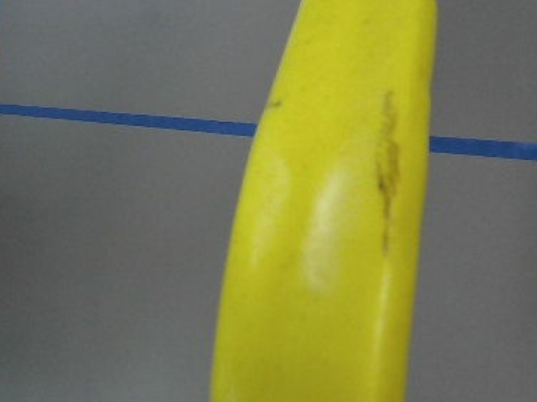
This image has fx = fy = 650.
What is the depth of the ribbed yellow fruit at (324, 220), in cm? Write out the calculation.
Physical size: about 3.7 cm
Edges: (237, 212), (420, 230)
Apparent size = sqrt((420 - 237)^2 + (230 - 212)^2) = 184 px
Distance from the camera = focal length * physical size / apparent size = 650 * 3.7 / 184 = 13.1 cm
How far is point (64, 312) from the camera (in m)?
0.611
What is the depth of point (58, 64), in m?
0.642
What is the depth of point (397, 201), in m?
0.125
